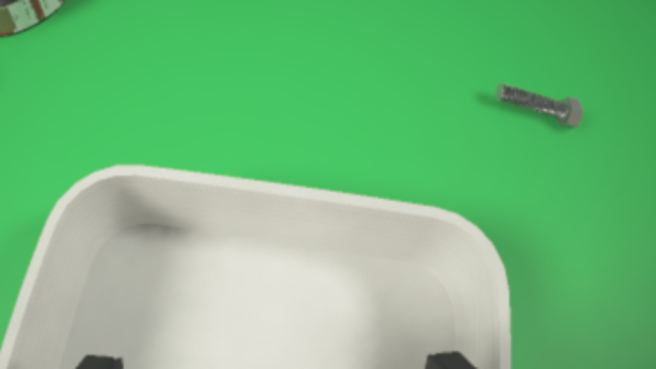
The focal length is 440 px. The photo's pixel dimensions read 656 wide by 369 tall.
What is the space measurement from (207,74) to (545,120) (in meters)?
0.22

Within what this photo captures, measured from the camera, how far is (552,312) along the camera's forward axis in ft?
0.66

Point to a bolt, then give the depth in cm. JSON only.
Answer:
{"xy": [543, 106], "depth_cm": 26.7}

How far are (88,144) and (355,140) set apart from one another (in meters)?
0.15

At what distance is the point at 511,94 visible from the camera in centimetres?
26.6

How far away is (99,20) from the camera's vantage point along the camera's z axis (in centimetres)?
27.7

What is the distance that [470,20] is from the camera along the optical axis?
1.076ft

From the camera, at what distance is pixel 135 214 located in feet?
0.60

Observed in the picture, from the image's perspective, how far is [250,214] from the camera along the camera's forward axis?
17.8cm

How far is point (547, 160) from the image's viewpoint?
0.26m

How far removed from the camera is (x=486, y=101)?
0.906ft

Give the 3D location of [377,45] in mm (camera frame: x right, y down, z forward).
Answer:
(36, -94, 290)

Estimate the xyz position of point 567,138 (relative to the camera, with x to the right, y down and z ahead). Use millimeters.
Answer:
(164, -33, 272)

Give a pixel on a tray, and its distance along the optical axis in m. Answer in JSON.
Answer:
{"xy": [257, 355], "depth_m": 0.168}
